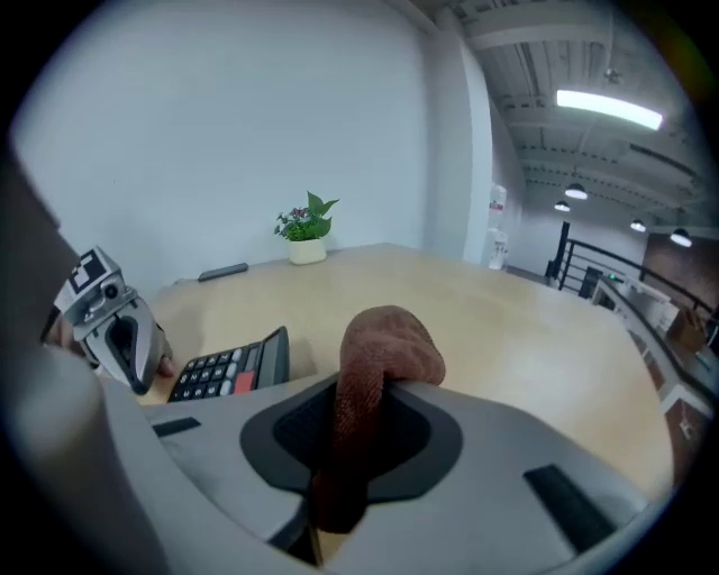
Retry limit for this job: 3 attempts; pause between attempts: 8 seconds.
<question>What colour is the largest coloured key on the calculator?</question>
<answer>Red</answer>
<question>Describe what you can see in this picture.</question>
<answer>A gripper holds a reddish-brown cloth-like item over a light wooden table with a calculator, a potted plant and a dark slim object on it, while another gripper is at the left and an open room with hanging lamps is at the right.</answer>
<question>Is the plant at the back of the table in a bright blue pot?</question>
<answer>No, the plant's pot is white or cream.</answer>
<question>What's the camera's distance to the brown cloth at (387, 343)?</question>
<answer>0.104 m.</answer>
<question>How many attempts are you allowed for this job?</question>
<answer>3 attempts</answer>
